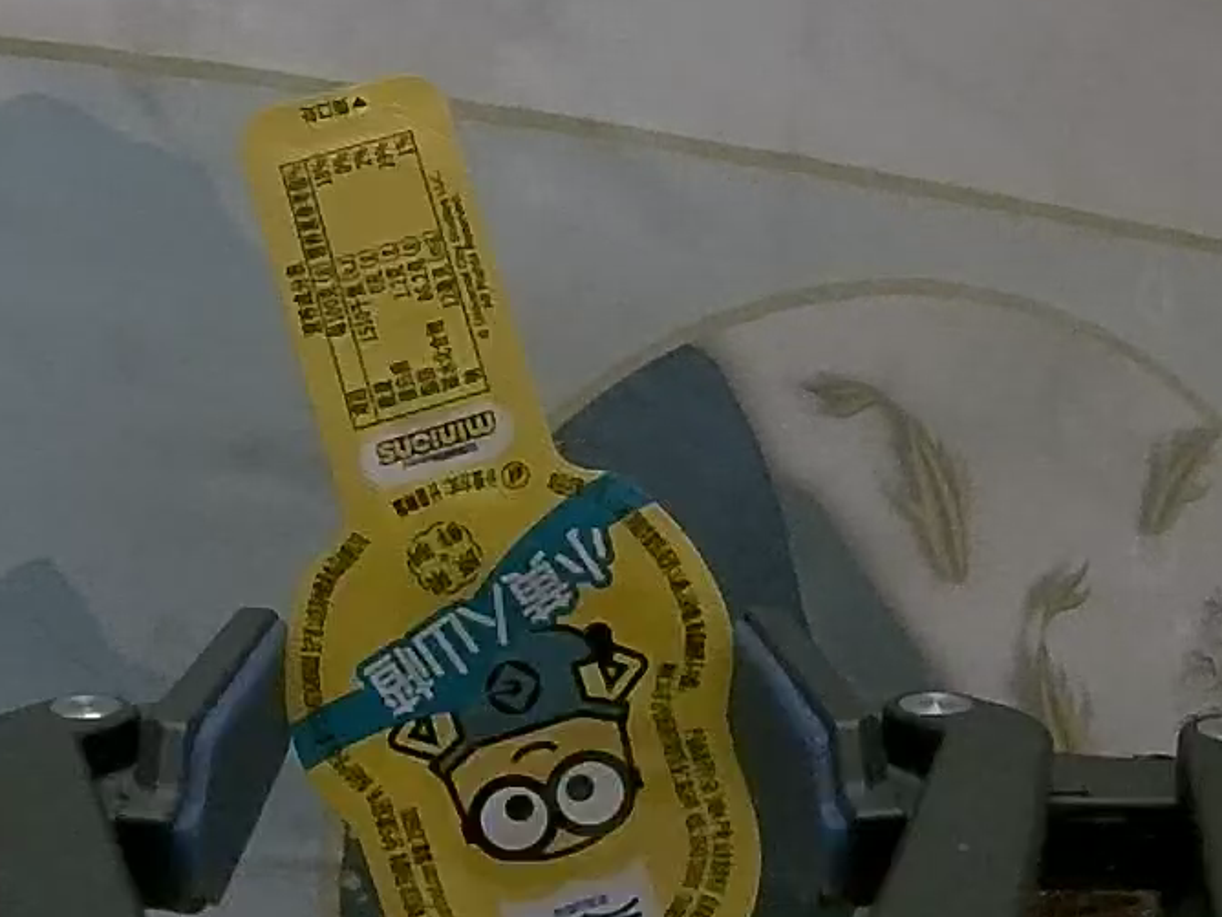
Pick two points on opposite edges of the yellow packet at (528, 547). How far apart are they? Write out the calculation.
Physical size ≈ 4.1 cm
Opposite edges: (307, 582), (675, 525)
Size in the image = √((675 - 307)² + (582 - 525)²) = 372 px
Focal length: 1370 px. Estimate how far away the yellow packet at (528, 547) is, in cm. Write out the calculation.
Depth = focal length · physical size / size in the image = 1370 · 4.1 / 372 = 15.1 cm
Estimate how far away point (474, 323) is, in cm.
15.3
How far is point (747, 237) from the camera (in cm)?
25.6
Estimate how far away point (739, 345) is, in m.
0.25
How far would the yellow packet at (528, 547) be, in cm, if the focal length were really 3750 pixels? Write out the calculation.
Depth = focal length · physical size / size in the image = 3750 · 4.1 / 372 = 41.3 cm
